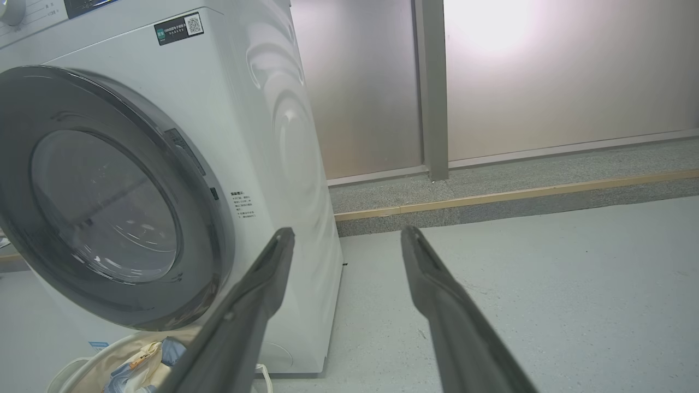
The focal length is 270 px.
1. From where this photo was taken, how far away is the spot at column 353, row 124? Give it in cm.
Estimated at 133.0 centimetres.
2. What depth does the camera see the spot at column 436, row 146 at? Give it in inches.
The depth is 49.2 inches.
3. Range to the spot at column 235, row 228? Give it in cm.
Looks like 45.9 centimetres.
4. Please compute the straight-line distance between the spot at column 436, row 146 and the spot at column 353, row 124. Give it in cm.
Close to 41.2 centimetres.
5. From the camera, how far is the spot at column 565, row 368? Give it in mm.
About 536 millimetres from the camera.
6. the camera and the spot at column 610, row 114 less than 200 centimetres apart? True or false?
true
